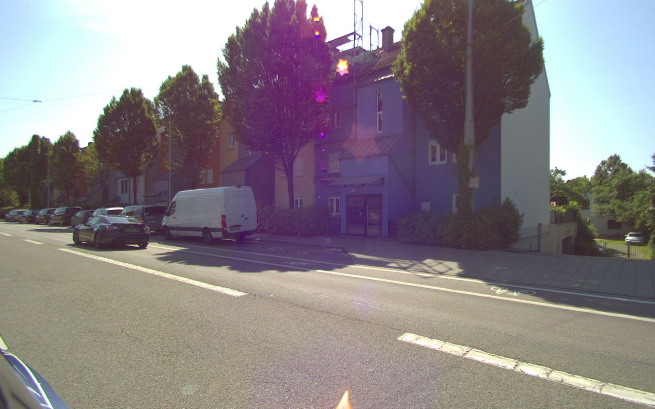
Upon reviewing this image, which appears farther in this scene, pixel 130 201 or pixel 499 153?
pixel 130 201

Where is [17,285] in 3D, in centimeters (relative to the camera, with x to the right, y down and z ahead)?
(-596, 151, 686)

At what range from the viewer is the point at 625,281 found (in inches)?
322

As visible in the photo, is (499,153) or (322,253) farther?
(499,153)

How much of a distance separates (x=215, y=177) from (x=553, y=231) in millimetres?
26243

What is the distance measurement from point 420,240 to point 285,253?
5414mm

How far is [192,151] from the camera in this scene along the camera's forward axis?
89.4ft

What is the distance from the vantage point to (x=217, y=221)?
16.2 m

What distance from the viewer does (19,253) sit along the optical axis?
11909 mm

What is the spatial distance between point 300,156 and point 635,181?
173 feet

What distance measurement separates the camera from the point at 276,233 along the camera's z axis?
65.0 ft

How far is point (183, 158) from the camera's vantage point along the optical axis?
27.6m

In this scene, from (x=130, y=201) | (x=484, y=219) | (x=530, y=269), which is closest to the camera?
(x=530, y=269)

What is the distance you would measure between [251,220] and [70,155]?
41641 mm

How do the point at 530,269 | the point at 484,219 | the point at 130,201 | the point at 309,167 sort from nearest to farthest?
the point at 530,269
the point at 484,219
the point at 309,167
the point at 130,201

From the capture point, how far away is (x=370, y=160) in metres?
17.7

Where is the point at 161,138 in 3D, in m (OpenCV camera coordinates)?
(-18.48, -7.18, 39.81)

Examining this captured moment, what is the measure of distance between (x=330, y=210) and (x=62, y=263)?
1181cm

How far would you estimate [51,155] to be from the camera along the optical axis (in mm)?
45652

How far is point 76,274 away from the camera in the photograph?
7.94 meters

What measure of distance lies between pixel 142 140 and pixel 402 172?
25706mm

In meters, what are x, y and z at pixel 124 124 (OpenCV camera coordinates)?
(-18.59, -7.15, 32.81)
